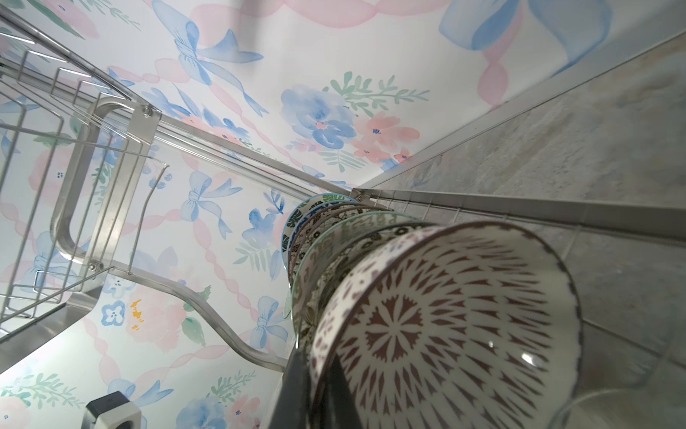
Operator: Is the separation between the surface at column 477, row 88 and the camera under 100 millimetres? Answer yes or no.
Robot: no
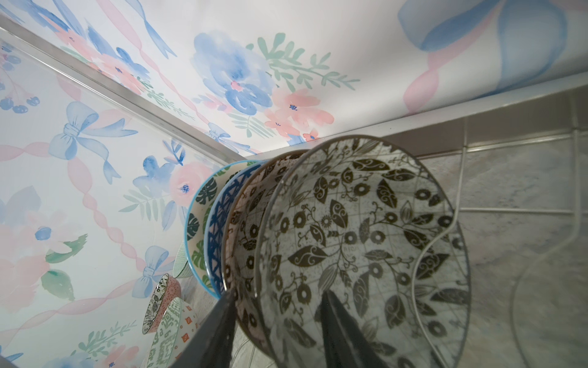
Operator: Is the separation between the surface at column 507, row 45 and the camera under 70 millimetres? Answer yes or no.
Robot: no
